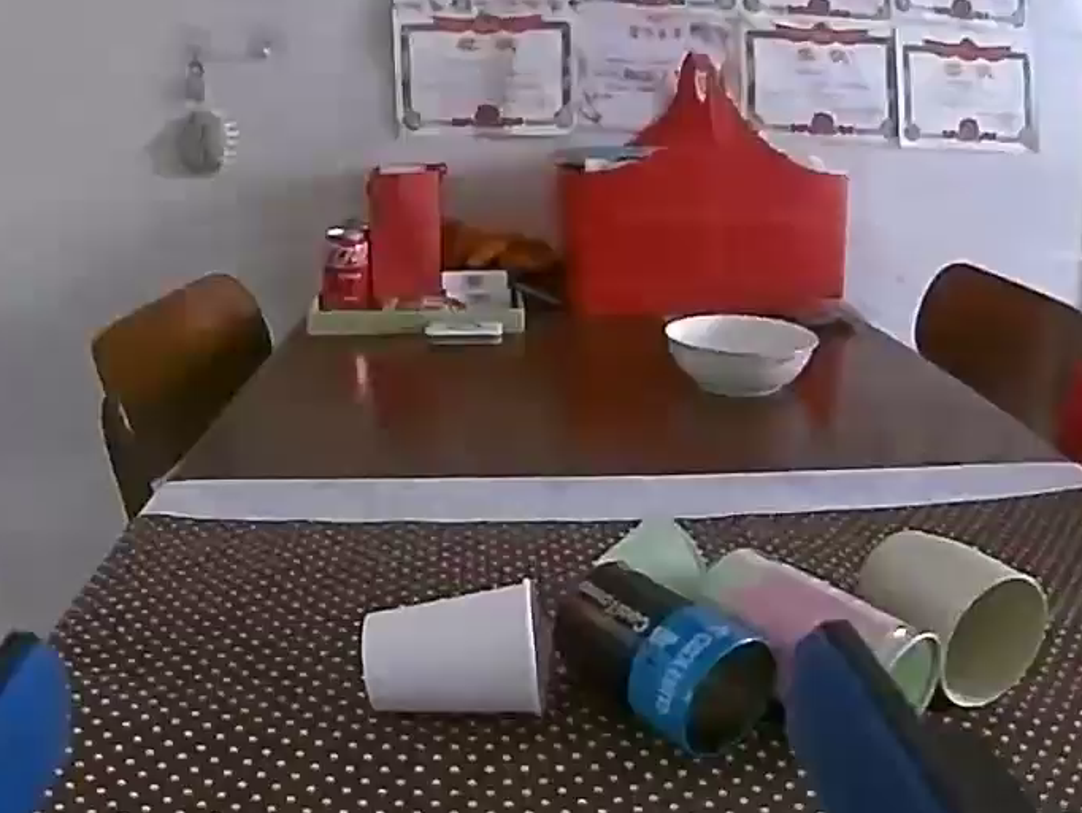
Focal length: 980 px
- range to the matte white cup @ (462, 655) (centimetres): 47.8
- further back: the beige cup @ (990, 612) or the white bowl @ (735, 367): white bowl
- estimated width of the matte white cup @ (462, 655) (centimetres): 6.0
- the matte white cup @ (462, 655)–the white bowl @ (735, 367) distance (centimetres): 60.8
